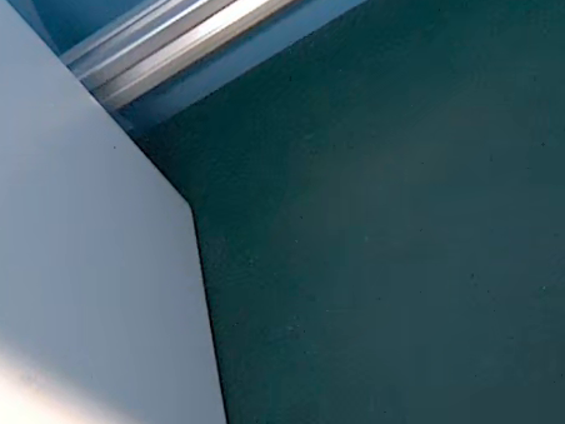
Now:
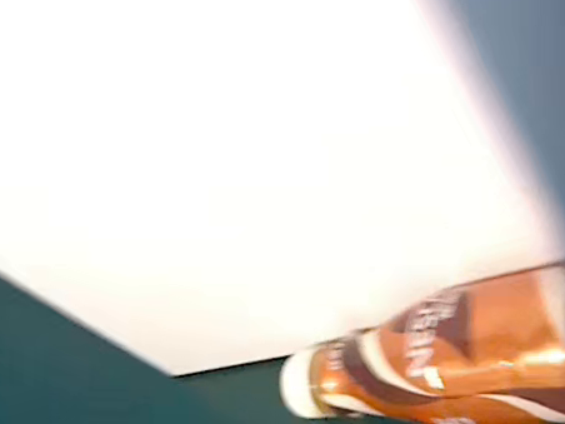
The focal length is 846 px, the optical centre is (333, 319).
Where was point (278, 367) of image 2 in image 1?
out of view
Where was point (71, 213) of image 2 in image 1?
out of view
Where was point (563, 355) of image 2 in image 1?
out of view
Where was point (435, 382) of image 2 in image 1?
out of view
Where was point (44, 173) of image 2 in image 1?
out of view
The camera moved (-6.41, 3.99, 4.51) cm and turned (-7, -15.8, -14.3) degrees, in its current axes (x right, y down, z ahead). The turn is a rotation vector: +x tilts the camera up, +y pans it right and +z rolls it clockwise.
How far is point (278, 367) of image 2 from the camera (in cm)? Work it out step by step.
Match in image 1: out of view, so can't triangulate
Estimated depth ≈ 46.1 cm
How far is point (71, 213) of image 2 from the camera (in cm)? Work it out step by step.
Match in image 1: out of view, so can't triangulate
Estimated depth ≈ 34.6 cm
